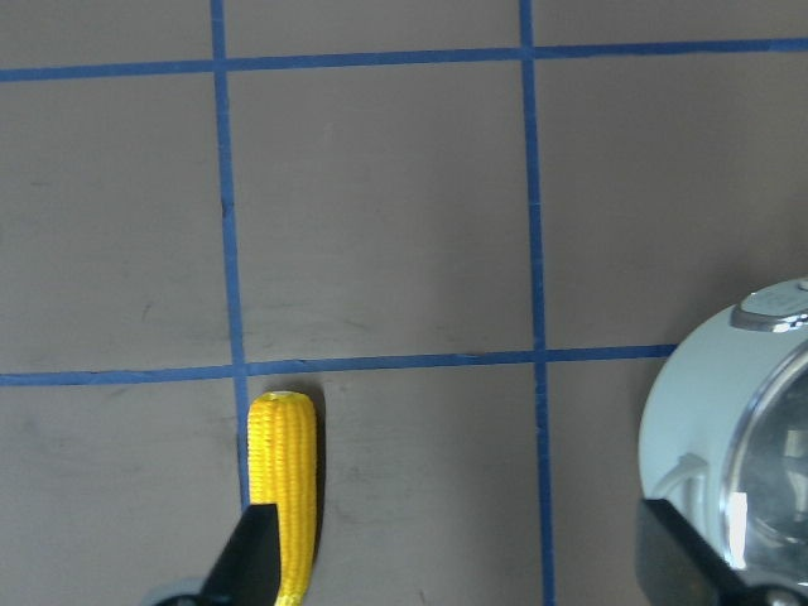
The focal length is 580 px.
- How far forward of the tool tip is the corn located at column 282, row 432, along the tool axis, in cm?
- 25.5 cm
- If the gripper were to line up with the corn, would it shift left or right?
- Left
